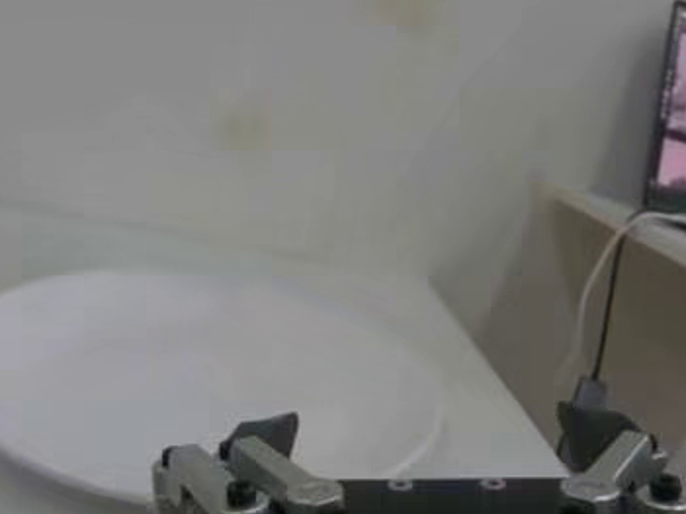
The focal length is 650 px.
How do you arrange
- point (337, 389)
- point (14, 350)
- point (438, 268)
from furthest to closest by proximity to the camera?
point (438, 268), point (337, 389), point (14, 350)

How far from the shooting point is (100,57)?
725 mm

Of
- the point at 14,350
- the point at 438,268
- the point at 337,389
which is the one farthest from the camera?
the point at 438,268

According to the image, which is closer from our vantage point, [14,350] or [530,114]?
[14,350]

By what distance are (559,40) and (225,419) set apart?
63.1 centimetres

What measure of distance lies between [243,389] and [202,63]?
1.400 feet

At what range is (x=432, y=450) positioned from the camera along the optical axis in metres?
0.435

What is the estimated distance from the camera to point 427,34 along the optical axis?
0.765m

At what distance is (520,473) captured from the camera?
0.423 meters

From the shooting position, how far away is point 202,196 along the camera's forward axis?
0.777 metres

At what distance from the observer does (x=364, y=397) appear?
46.5 cm

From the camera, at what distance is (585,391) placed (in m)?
0.595

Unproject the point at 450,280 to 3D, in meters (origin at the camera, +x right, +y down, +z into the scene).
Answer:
(0.145, 0.031, 0.850)

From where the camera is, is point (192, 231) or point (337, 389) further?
point (192, 231)

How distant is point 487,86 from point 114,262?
1.567 feet

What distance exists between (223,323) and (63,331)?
0.125 metres

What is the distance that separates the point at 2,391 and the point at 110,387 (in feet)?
0.211

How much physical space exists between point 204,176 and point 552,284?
0.480 meters

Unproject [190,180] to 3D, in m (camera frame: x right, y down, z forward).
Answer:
(-0.175, -0.088, 0.770)

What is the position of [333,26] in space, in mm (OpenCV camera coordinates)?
(-9, -264, 748)

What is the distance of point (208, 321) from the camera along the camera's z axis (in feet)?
1.787

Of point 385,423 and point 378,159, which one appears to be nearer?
point 385,423

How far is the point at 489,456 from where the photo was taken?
17.36 inches
